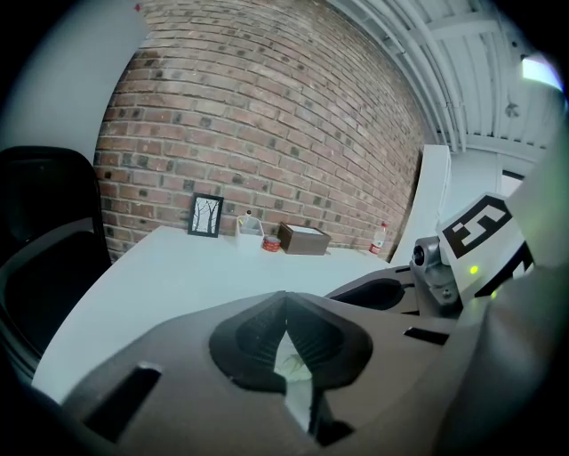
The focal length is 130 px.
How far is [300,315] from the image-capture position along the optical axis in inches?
3.14

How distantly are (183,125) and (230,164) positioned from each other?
0.230 meters

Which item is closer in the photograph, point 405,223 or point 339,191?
point 339,191

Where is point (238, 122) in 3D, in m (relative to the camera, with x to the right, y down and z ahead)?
(-0.169, -0.380, 0.407)

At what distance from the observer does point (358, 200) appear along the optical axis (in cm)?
76.1

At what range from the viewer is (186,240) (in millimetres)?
383

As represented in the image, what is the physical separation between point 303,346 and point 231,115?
0.615m

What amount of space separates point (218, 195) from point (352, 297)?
20.04 inches

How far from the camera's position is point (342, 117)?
54.3cm

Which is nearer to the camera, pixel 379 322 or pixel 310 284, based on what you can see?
pixel 379 322

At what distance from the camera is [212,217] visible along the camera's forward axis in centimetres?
46.0

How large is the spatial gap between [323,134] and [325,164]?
0.140m

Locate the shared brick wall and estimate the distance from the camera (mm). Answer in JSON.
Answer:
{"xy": [267, 134], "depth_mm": 459}

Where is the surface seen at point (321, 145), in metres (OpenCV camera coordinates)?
(0.169, -0.372, 0.557)

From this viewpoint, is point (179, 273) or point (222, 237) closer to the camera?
point (179, 273)

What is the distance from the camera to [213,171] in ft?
1.428

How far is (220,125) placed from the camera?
0.388m

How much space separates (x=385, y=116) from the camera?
0.644m
